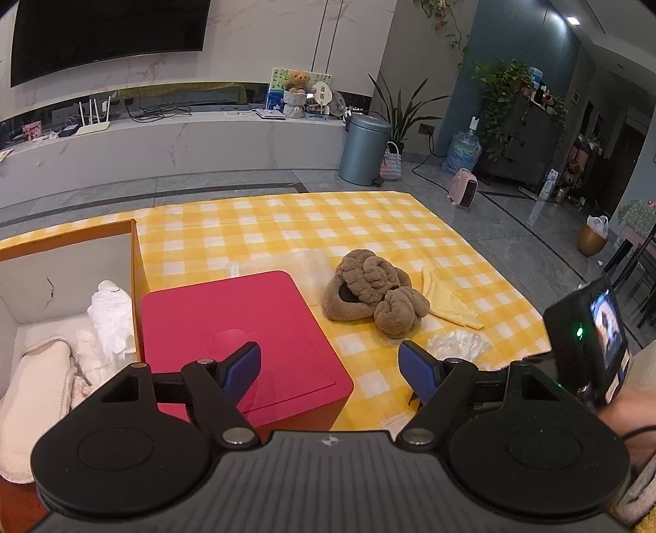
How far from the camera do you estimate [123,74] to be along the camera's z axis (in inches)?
42.56

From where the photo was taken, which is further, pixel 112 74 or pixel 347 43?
pixel 347 43

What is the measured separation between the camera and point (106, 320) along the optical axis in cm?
23.2

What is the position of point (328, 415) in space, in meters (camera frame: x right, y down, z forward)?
(-0.001, 0.092, 0.184)

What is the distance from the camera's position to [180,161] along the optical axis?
1.39m

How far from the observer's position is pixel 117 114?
120.5cm

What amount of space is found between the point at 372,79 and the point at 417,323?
6.326 ft

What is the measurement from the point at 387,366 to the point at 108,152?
161.2cm

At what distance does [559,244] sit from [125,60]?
3134 millimetres

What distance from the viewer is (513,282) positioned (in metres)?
1.29

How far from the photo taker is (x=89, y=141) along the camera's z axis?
3.470 ft

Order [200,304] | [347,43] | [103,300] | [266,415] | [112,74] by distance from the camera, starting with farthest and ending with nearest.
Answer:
[347,43] > [112,74] > [103,300] > [200,304] > [266,415]

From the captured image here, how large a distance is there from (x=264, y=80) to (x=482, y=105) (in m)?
1.90

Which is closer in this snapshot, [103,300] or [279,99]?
[103,300]

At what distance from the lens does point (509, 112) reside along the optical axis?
2.03 metres

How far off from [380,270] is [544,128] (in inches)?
128.33

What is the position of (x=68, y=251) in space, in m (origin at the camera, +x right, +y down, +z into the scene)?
(-0.272, -0.024, 0.230)

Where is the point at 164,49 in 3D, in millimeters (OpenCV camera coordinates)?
(-837, -1139, 1058)

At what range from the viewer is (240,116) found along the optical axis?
4.800 feet

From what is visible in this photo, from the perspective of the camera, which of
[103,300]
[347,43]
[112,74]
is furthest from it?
[347,43]

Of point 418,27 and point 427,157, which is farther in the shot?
point 427,157

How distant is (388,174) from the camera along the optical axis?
1869 millimetres

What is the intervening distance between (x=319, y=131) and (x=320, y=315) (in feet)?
5.06
